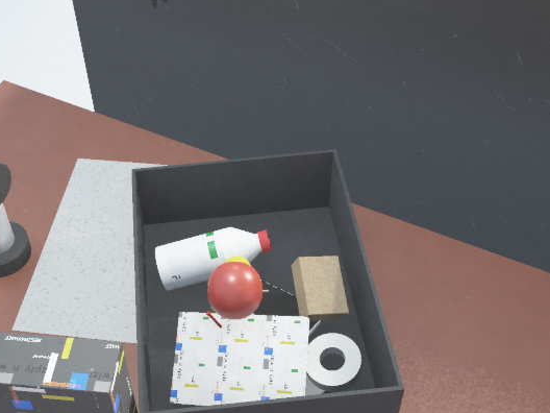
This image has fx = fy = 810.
| which farther the box at pixel (320, 288) vs the spot at pixel (8, 340) | the box at pixel (320, 288) |
| the spot at pixel (431, 19) vs the spot at pixel (131, 365) depth delta | 21.3 cm |
| depth reading for the bottle at pixel (206, 254) | 111.8 cm |
